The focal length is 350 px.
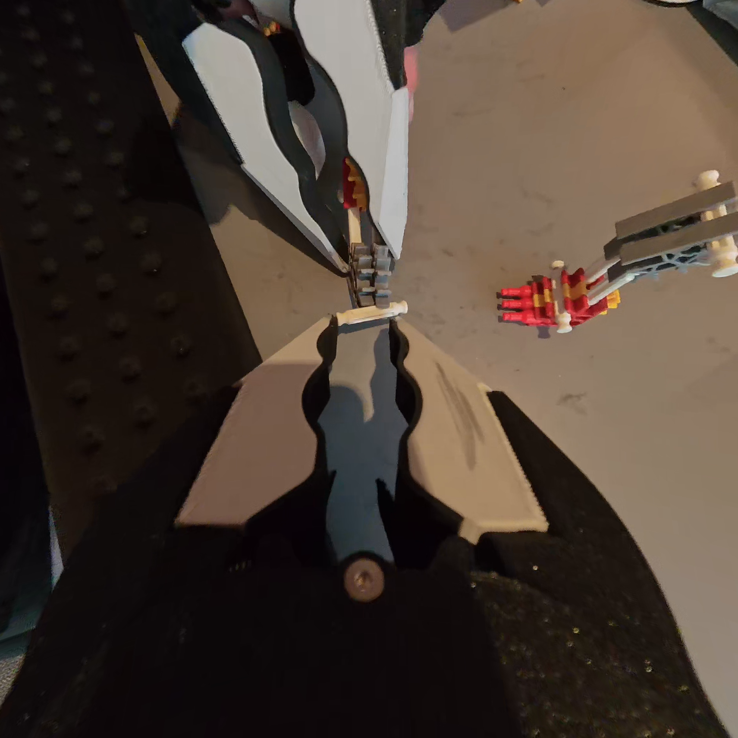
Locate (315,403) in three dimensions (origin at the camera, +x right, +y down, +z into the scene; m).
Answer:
(-0.015, 0.010, 0.099)

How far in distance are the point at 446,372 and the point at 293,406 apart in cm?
4.5

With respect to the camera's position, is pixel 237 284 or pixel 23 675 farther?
pixel 237 284

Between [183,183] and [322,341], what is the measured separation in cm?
13.4

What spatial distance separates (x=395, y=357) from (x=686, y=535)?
5.61 inches

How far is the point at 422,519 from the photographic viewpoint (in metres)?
0.074

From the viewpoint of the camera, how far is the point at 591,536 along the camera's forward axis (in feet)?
0.206

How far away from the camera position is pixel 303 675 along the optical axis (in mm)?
44

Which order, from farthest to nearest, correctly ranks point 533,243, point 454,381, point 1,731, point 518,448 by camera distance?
point 533,243
point 454,381
point 518,448
point 1,731

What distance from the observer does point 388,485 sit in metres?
0.156

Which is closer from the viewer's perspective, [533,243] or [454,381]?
[454,381]

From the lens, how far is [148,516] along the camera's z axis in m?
0.064

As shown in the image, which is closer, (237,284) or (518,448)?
(518,448)

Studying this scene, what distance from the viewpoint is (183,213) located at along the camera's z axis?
0.558 ft

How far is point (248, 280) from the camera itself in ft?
0.590

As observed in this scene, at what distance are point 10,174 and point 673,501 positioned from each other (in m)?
0.352

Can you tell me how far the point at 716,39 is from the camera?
20.3 centimetres

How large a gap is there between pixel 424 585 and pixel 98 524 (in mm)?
57

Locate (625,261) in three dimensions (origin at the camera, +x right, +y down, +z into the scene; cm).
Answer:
(8.6, -3.6, 11.6)

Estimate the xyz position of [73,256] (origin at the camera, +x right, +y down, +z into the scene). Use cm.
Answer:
(-14.1, -5.4, 16.3)

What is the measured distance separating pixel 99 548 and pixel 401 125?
0.483 ft

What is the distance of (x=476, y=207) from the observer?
18.5 cm

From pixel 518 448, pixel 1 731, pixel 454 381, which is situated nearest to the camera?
pixel 1 731
